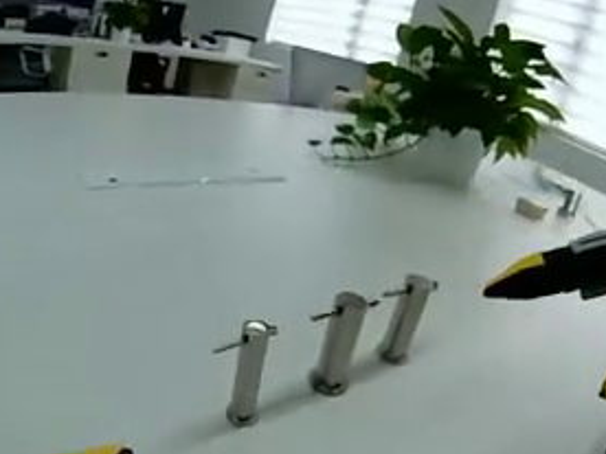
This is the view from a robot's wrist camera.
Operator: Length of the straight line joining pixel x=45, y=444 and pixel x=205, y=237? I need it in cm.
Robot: Just about 27.3 cm.
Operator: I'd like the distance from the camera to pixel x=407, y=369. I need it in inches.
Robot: Roughly 12.5 in from the viewpoint.
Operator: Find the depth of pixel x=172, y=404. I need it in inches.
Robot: Maybe 9.5 in.
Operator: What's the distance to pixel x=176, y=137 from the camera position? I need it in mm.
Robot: It's roughly 770 mm from the lens.
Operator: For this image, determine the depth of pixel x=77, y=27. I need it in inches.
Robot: 122.0 in or so.
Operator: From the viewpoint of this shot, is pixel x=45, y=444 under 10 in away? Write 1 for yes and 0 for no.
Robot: 1
